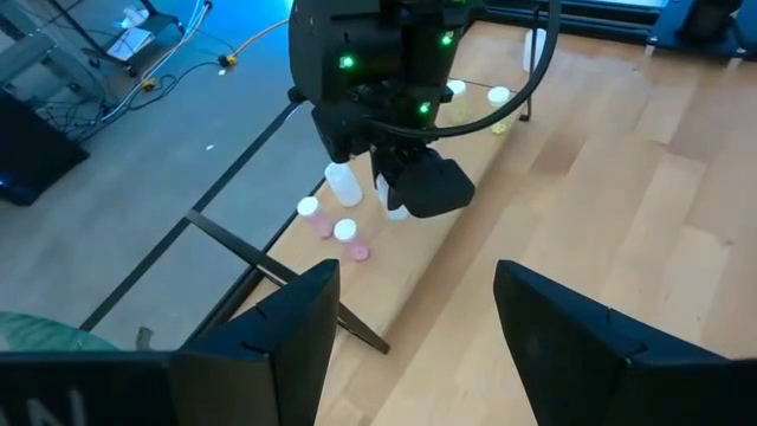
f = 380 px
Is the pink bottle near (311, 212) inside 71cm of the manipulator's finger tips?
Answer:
yes
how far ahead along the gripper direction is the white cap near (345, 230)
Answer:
around 11.9in
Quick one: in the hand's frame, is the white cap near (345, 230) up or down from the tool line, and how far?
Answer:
down 4.1in
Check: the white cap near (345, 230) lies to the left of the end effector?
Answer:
yes
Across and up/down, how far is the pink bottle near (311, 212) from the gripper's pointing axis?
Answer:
left 3.7in; down 3.8in
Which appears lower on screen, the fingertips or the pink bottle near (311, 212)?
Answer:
the fingertips
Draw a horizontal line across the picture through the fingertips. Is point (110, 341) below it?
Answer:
yes
